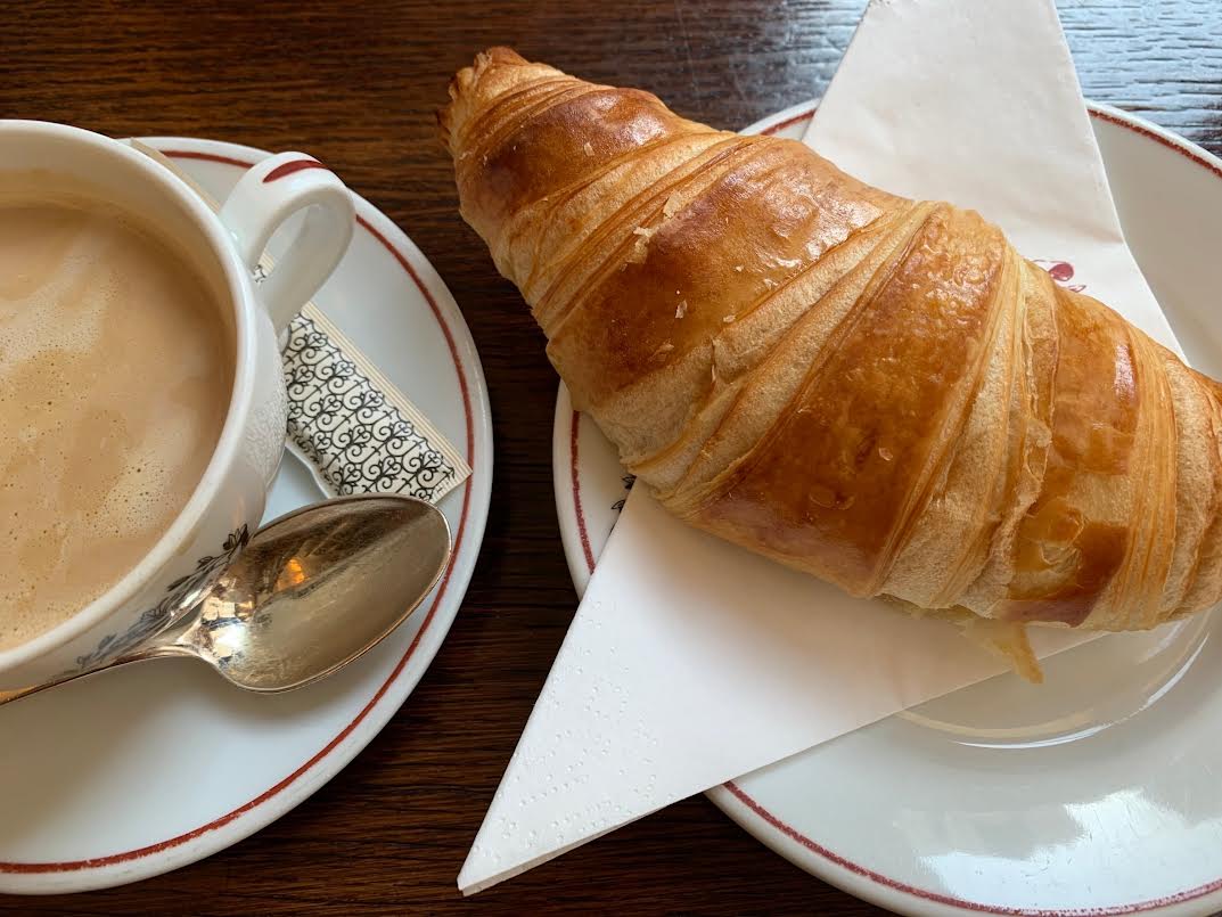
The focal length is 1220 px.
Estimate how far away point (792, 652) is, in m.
0.25
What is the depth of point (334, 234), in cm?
23.5
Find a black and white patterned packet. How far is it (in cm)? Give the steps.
Position in the image: (350, 406)
Endpoints: (134, 139), (431, 501)
Span in the image = √((431 - 134)² + (501 - 139)²) = 468 px
Physical span ≈ 9.9 cm
Distance = focal length × physical span / span in the image = 1220 × 9.9 / 468 = 25.8 cm
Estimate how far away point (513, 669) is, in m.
0.27
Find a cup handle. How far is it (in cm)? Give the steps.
Position in the image: (312, 237)
Endpoints: (288, 153), (290, 320)
Span in the image = √((290 - 288)² + (320 - 153)²) = 167 px
Physical span ≈ 3.0 cm
Distance = focal length × physical span / span in the image = 1220 × 3.0 / 167 = 21.9 cm
